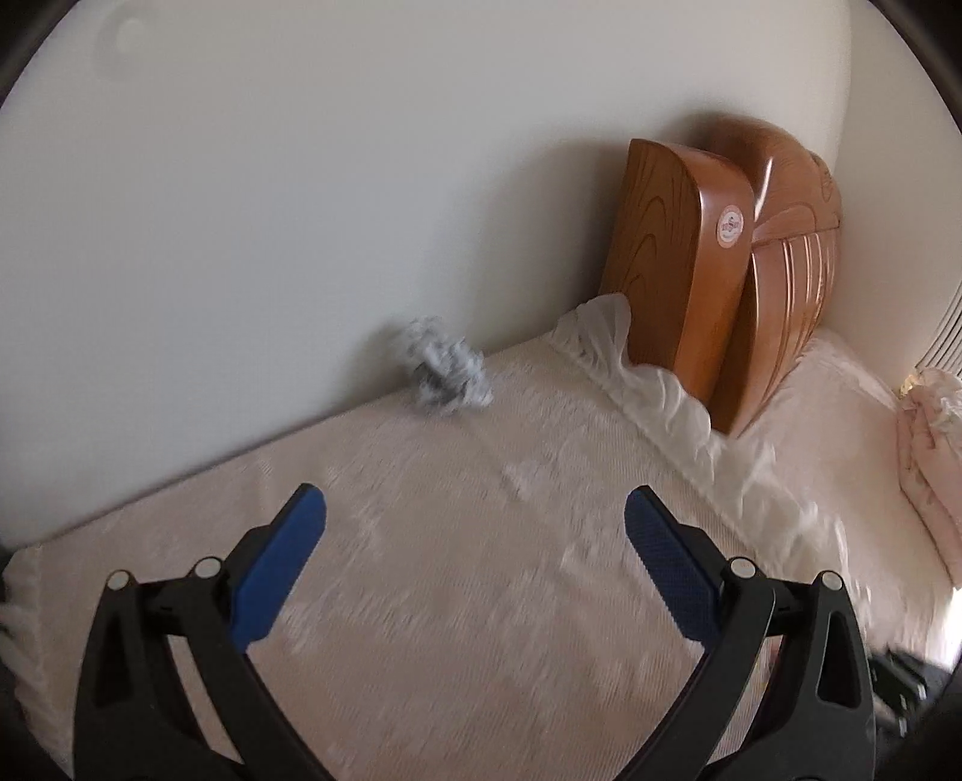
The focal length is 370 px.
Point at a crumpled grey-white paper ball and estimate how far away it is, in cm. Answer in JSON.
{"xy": [445, 367], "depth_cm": 25.1}
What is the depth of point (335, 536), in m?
0.201
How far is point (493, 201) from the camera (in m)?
0.236
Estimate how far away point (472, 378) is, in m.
0.260
